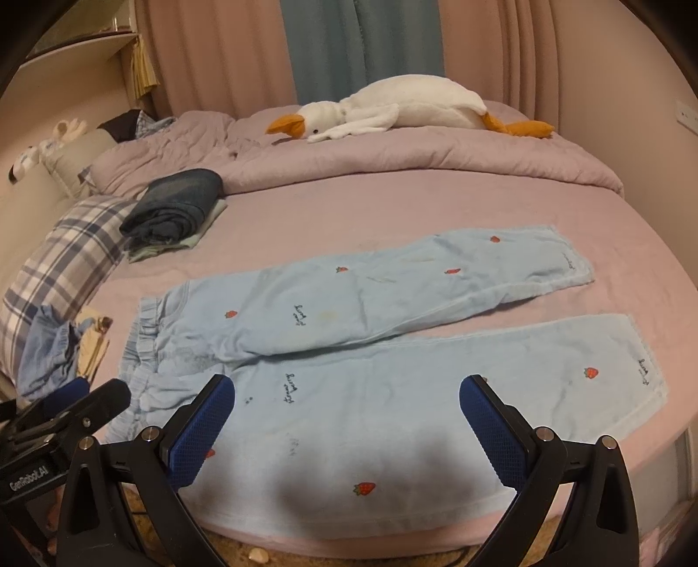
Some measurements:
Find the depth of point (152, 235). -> 18.1 inches.
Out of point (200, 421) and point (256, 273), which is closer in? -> Point (200, 421).
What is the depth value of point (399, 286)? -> 11.9 inches.
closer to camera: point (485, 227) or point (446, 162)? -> Point (485, 227).
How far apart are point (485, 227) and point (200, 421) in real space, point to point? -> 18.0 inches.
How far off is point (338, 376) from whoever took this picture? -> 10.1 inches.
